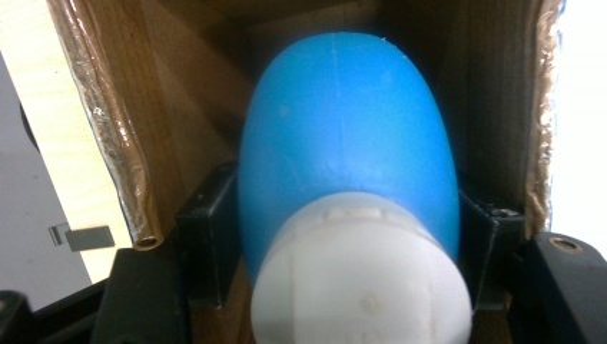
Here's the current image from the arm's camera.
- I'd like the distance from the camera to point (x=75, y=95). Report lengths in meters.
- approx. 0.26 meters
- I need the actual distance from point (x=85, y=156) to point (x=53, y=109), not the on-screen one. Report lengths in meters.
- approx. 0.05 meters
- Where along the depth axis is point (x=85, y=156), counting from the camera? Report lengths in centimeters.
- approx. 27 centimeters
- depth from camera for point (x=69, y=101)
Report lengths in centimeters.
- approx. 26 centimeters
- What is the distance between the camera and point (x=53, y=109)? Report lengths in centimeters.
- approx. 26 centimeters
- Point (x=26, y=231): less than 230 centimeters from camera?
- yes
